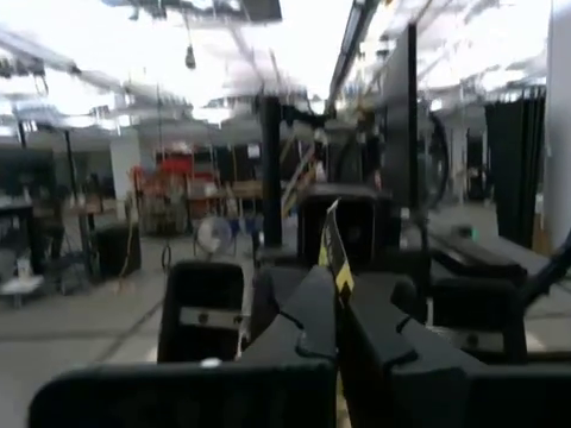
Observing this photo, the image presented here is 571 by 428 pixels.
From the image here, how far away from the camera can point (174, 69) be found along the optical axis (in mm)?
5039

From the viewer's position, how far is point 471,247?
3.532ft

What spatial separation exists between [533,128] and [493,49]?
1.456 meters

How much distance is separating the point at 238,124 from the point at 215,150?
0.467m

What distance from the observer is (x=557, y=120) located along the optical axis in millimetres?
3307

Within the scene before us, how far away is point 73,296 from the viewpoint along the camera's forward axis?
3.902 meters

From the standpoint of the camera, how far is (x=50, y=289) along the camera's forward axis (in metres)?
4.042

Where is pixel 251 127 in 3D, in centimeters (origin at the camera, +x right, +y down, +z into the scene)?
(-45.4, -116.6, 525.4)

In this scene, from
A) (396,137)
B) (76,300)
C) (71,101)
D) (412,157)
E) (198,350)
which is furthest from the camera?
(71,101)

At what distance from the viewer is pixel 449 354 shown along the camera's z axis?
0.060m

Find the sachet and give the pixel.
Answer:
[333, 252]

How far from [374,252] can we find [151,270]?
15.695 feet

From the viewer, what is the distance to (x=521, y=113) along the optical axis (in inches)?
127.41

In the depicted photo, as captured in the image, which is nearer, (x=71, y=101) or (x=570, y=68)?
(x=570, y=68)

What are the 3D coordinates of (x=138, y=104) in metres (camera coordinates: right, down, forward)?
(-1.915, -1.437, 5.113)

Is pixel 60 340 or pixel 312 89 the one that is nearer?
pixel 60 340

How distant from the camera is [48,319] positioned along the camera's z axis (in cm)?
334.2

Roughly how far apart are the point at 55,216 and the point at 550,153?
195.08 inches
